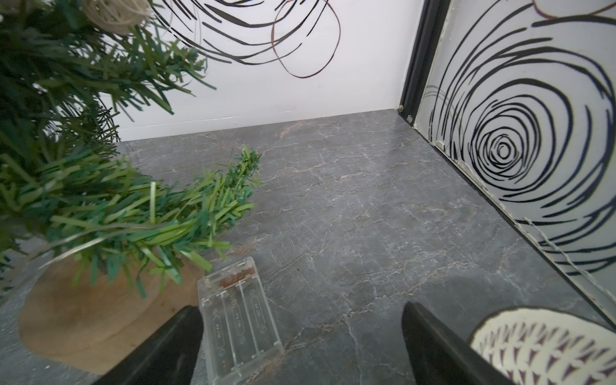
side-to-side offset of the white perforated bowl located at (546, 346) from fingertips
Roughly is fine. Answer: Probably 14 cm to the right.
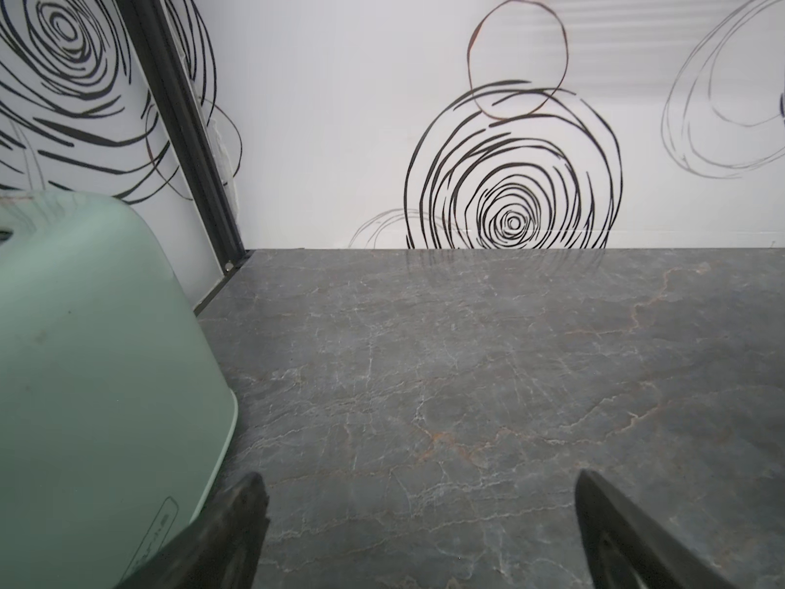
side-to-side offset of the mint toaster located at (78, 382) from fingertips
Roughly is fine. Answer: Probably 13 cm to the left.
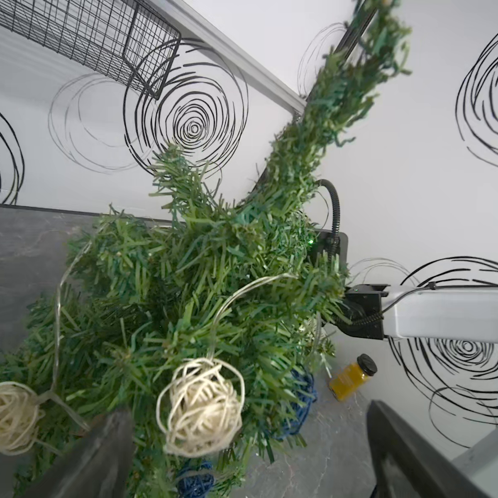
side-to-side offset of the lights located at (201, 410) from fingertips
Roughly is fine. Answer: Probably 2 cm to the left.
